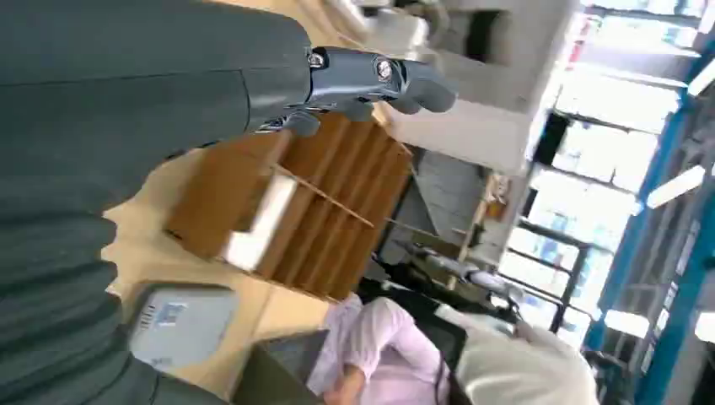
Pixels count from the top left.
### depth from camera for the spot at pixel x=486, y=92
609 mm or so.

